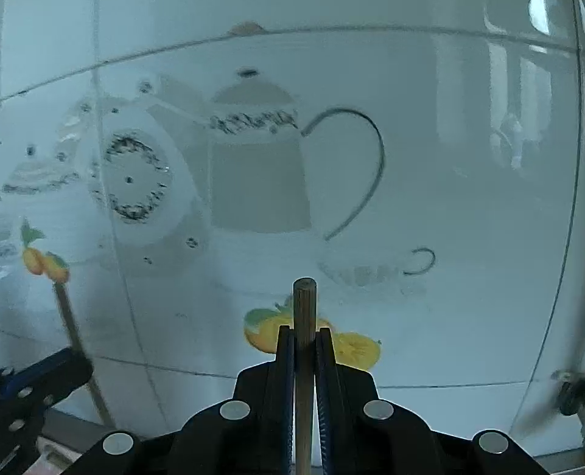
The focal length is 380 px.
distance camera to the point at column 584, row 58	6.6 inches
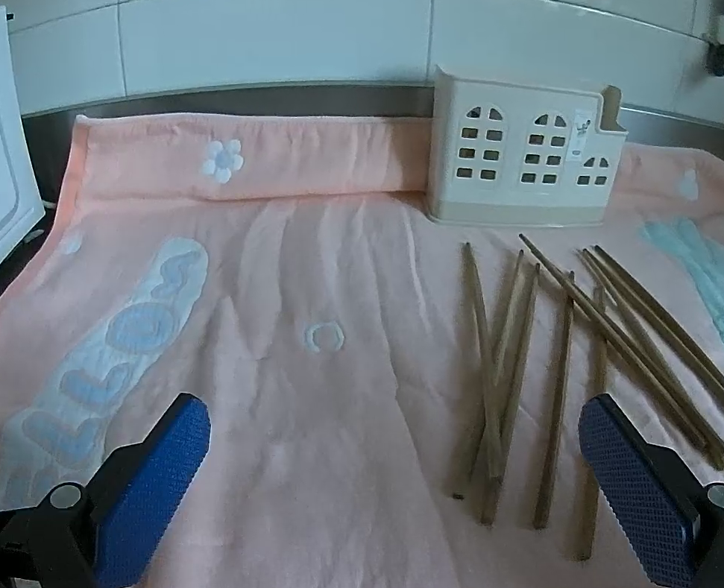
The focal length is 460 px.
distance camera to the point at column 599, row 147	15.1 inches
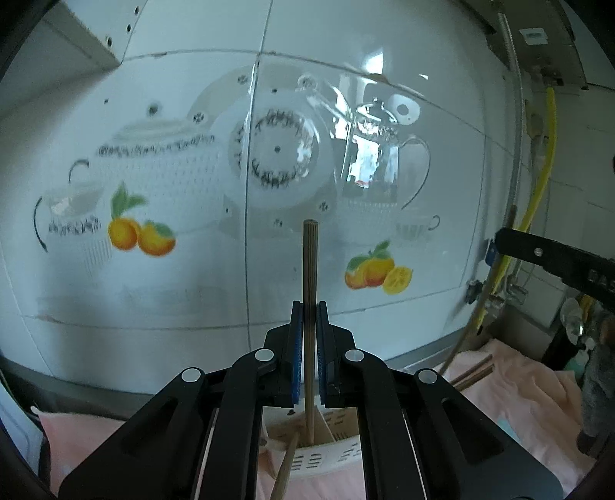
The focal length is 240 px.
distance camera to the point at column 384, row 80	7.3 inches
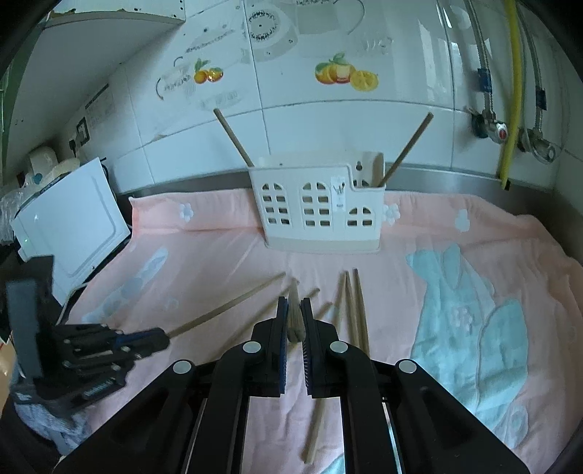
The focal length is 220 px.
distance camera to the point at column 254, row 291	12.1 inches
